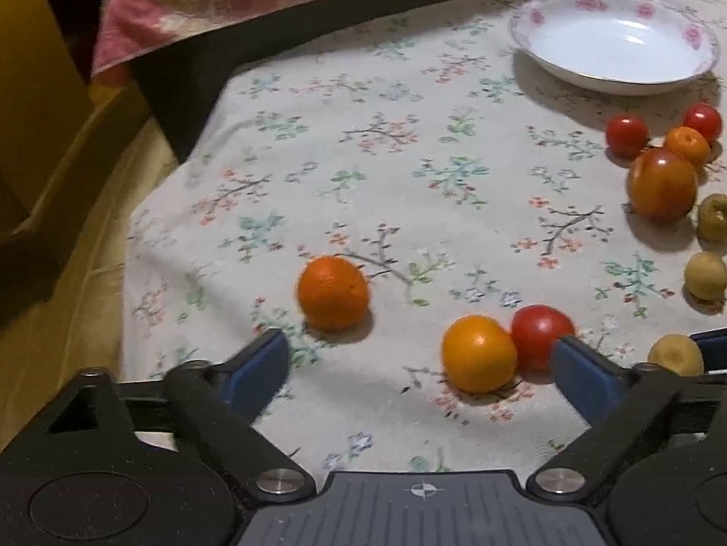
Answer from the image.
Mirror this picture across its horizontal midline: is the tan round fruit at <676, 352> now right or left of centre?
A: left
B: right
B

Of the red tomato at <535, 329> or the tan round fruit at <676, 352>, which would a right-moving sweep hit last?
A: the red tomato
B: the tan round fruit
B

